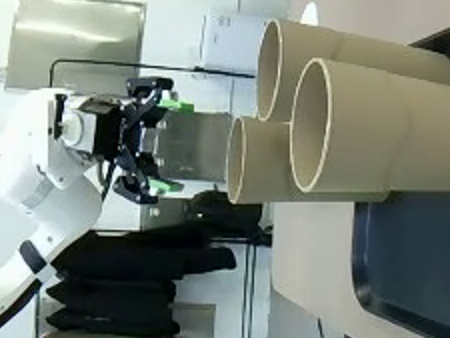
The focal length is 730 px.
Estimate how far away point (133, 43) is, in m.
4.125
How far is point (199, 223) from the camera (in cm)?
407.8
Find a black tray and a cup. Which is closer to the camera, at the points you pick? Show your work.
Black tray: pixel (441, 263), depth ≈ 62.0 cm
Cup: pixel (375, 133), depth ≈ 43.3 cm
Depths: 43.3 < 62.0
Answer: cup
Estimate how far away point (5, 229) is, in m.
4.015
